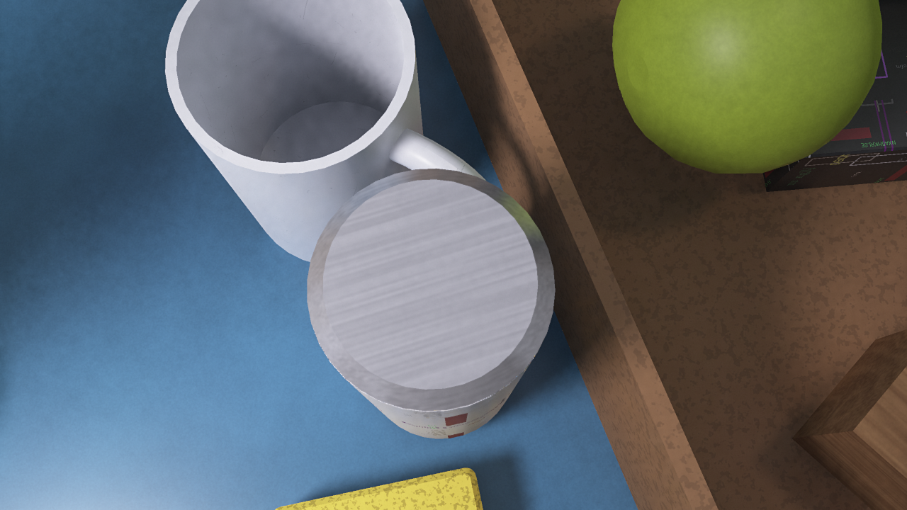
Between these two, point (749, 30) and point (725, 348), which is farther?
point (725, 348)

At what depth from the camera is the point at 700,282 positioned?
0.316 meters

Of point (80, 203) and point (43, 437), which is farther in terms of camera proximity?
point (80, 203)

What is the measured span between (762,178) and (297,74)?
6.89 inches

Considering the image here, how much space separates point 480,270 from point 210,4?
0.392ft

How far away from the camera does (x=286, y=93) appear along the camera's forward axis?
314 millimetres

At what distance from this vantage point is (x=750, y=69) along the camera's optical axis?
0.763 ft

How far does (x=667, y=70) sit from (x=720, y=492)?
146 millimetres

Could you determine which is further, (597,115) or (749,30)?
(597,115)

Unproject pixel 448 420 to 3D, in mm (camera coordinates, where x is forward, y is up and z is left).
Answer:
(209, -40, 1)

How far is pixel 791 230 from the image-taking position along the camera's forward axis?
1.052 feet

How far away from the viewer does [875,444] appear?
25.5 centimetres

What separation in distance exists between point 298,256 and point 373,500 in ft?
0.305

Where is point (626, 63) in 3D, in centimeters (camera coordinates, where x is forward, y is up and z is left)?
(26.3, 5.8, -5.2)

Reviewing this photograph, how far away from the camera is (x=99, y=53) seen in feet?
1.123

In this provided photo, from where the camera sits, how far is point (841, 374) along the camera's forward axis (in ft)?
1.008

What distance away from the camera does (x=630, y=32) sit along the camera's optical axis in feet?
0.846
